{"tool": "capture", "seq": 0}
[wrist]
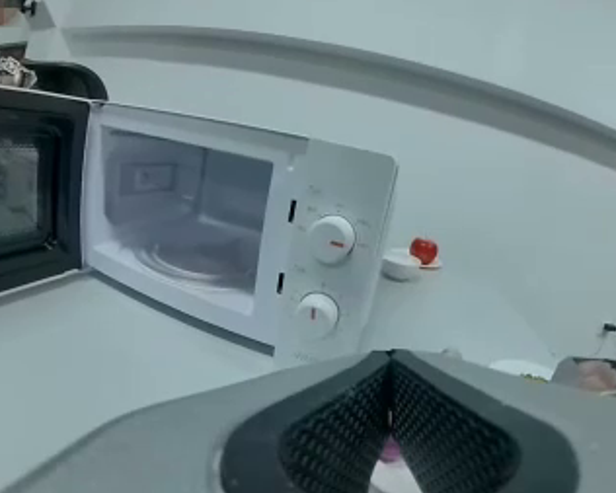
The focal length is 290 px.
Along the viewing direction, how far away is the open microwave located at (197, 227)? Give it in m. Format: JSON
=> {"result_m": 0.609}
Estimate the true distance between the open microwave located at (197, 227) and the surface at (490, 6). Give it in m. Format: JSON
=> {"result_m": 1.422}
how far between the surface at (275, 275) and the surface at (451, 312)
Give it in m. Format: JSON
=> {"result_m": 0.373}
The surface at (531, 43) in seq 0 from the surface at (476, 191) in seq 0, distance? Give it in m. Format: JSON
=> {"result_m": 0.750}
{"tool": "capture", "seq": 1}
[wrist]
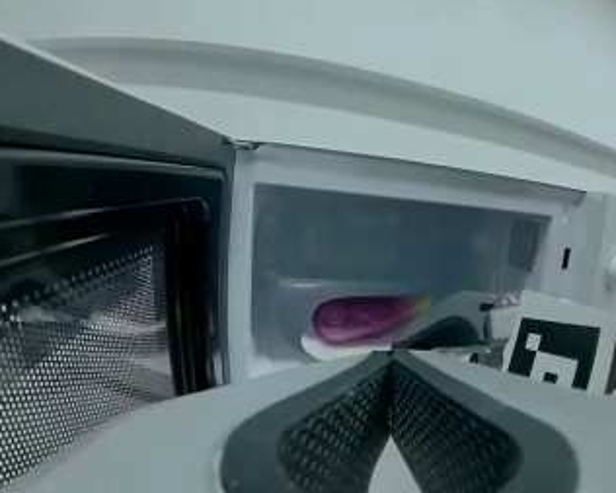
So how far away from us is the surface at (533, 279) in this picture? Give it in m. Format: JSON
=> {"result_m": 0.250}
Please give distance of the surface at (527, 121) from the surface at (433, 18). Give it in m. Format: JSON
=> {"result_m": 0.759}
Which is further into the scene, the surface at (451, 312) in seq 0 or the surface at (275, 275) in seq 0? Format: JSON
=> {"result": "surface at (451, 312) in seq 0"}
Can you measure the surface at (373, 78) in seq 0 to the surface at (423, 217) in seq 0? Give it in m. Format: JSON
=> {"result_m": 0.708}
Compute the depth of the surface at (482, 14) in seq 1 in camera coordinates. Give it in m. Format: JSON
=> {"result_m": 0.999}
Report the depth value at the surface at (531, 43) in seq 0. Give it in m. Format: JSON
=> {"result_m": 0.851}
